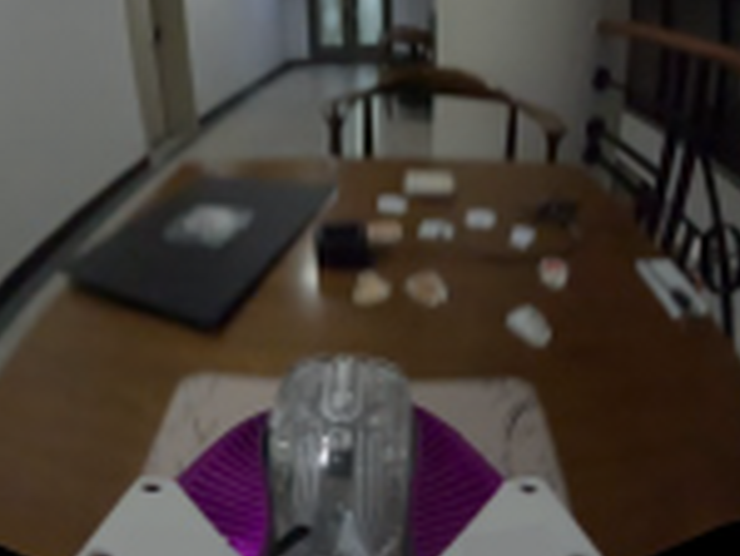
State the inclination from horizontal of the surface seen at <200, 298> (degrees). 1 deg
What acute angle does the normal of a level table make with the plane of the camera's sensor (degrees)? 35 deg
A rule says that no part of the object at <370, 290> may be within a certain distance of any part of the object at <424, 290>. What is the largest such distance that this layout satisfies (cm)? 1.9 centimeters
